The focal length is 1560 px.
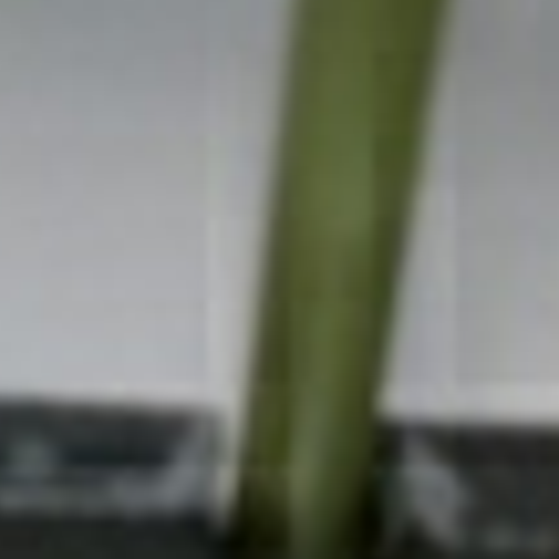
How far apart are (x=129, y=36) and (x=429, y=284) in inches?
1.80

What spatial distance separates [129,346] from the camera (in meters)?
0.186

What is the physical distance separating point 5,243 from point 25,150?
12mm

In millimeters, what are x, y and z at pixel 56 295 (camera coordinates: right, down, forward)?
(-26, 2, 182)

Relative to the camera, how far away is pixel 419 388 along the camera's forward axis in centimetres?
19.0

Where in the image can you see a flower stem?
(357, 160)

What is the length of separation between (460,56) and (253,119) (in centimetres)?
2.3

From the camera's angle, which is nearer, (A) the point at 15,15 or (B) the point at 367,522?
(B) the point at 367,522

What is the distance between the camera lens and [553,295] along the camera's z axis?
185 mm

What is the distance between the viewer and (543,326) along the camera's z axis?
18.6 centimetres

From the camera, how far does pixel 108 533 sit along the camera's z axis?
0.062 m

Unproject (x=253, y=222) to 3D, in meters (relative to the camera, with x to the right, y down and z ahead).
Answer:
(-0.003, -0.007, 0.179)

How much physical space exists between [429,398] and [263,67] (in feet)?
0.156

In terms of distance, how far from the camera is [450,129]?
0.174m

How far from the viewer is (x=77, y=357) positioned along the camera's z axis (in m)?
0.187

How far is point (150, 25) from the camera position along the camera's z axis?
0.548ft

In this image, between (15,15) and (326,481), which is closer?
(326,481)
